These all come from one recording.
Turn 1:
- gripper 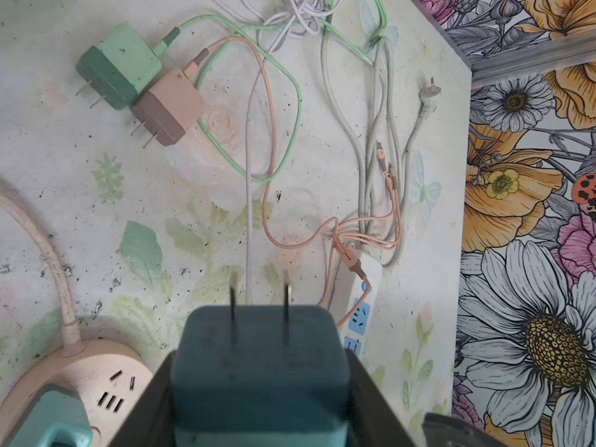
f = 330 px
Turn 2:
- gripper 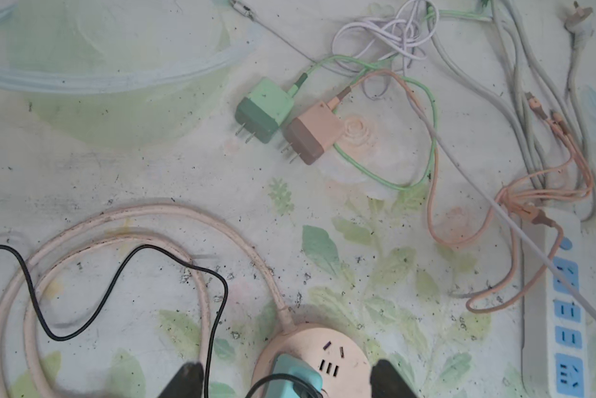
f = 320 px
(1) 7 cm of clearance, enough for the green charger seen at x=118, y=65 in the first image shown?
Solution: yes
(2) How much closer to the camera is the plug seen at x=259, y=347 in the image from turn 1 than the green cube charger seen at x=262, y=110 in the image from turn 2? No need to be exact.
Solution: 22 cm
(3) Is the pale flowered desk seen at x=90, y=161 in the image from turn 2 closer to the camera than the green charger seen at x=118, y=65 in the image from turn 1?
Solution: no
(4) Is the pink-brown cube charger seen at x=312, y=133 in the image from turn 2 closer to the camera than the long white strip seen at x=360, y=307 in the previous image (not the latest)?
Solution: yes
